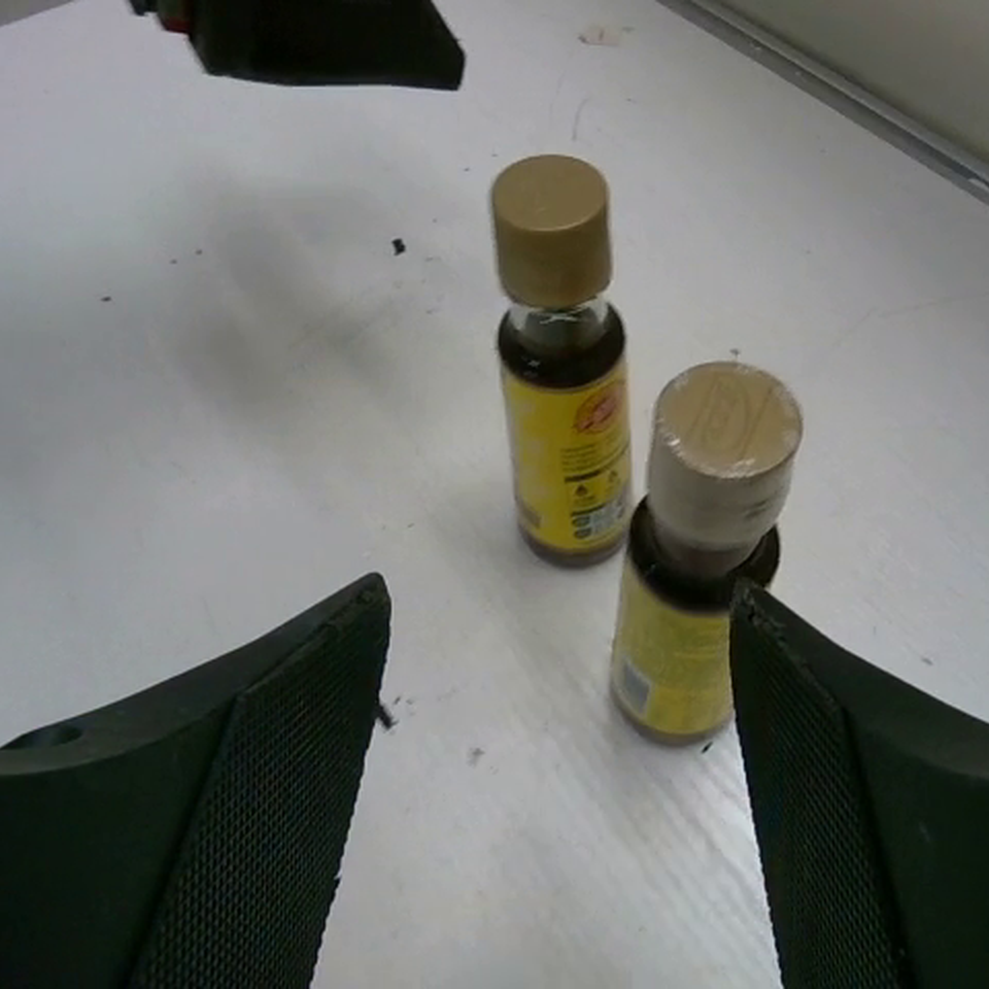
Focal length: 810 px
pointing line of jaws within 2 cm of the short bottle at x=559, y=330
yes
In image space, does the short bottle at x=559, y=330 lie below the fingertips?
no
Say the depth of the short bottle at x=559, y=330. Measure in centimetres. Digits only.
20.9
